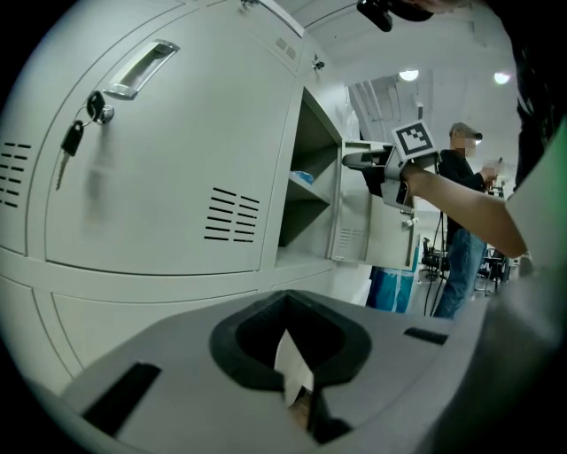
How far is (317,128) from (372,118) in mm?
5158

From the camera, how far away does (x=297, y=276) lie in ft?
0.867

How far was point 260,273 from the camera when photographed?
19.4cm

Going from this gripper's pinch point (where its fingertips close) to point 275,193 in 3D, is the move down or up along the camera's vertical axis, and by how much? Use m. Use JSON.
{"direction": "up", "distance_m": 0.105}

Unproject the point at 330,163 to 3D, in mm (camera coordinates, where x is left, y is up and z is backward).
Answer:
(-182, 251, -489)

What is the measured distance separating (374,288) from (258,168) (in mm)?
1706

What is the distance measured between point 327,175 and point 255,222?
0.424 metres

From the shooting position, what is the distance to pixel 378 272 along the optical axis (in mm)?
1254

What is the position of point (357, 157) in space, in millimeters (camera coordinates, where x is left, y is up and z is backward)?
(-154, 146, -243)

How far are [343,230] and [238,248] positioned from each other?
0.341 m

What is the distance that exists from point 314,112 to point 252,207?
1.141ft

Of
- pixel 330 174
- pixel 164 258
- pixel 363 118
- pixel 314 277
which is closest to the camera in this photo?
pixel 164 258

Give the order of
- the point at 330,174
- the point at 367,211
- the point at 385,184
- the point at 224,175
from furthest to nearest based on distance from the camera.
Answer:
the point at 330,174 → the point at 367,211 → the point at 385,184 → the point at 224,175

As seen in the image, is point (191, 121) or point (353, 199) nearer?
point (191, 121)

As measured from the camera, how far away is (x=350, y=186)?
0.406 metres

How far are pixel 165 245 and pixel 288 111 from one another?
286 millimetres

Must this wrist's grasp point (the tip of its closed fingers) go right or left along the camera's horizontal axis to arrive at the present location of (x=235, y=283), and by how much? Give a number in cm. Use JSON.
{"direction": "left", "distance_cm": 7.4}

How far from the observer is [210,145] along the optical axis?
0.417 ft

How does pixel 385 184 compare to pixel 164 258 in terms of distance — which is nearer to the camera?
pixel 164 258

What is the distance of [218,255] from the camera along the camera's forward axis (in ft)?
0.484

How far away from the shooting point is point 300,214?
562 millimetres

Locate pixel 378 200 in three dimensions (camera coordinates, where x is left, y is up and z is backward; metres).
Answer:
(-0.295, 0.081, -0.365)

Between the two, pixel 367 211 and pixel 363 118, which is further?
pixel 363 118

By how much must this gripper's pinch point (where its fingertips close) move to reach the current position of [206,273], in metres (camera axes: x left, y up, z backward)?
(0.098, -0.001, -0.028)

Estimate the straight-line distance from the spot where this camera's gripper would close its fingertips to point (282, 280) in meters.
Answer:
0.130

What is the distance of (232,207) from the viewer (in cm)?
15.7

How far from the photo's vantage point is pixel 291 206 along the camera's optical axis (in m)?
0.600
